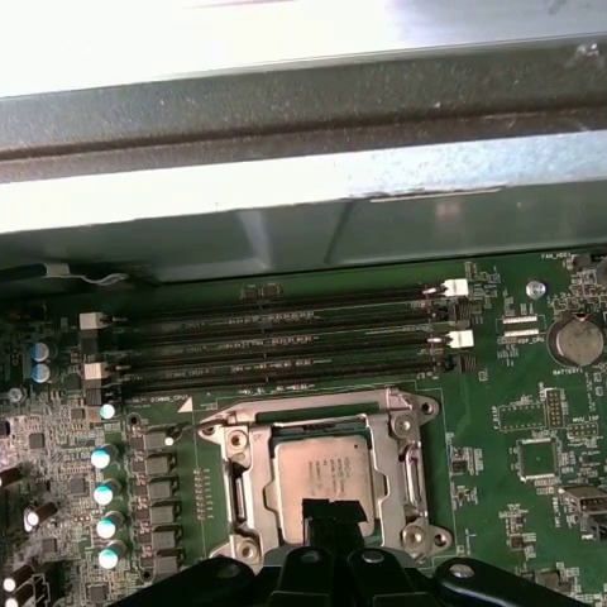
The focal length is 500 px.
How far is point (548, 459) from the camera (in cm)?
21.3
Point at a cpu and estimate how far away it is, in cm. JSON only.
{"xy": [324, 472], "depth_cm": 20.5}
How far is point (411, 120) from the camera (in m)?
0.069
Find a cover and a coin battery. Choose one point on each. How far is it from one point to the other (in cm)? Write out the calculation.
Cover: pixel (387, 417), depth ≈ 20.7 cm
Coin battery: pixel (578, 338), depth ≈ 21.0 cm
Difference across the image ≈ 8.8 cm
Depth difference = 21.0 - 20.7 = 0.3 cm
Straight-line distance = √(difference across the image² + depth difference²) = √(8.8² + 0.3²) = 8.8 cm
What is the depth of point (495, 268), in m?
0.217
